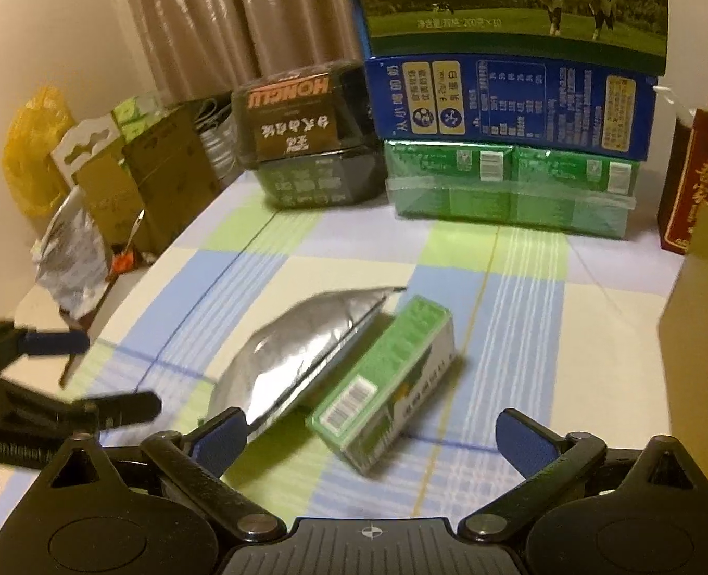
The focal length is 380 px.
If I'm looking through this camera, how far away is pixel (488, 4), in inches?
about 10 inches

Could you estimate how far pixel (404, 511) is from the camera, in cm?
about 21 centimetres

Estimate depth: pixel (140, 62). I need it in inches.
about 58 inches

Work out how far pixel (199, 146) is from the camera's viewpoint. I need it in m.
about 1.25 metres

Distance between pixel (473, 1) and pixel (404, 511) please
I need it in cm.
about 39 centimetres

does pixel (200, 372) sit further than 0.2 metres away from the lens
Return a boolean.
true

